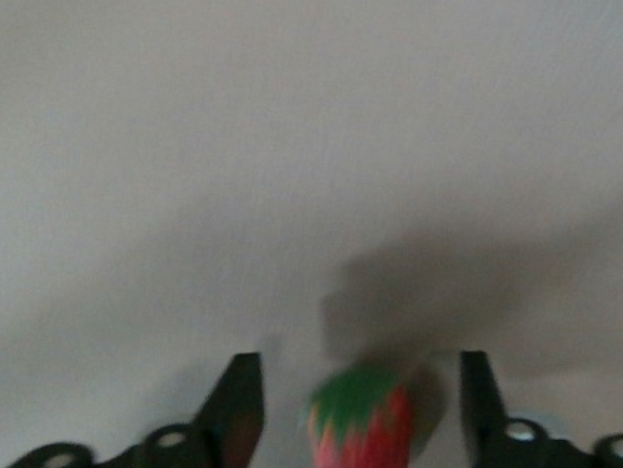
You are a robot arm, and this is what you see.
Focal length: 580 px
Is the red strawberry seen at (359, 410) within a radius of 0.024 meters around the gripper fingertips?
Yes
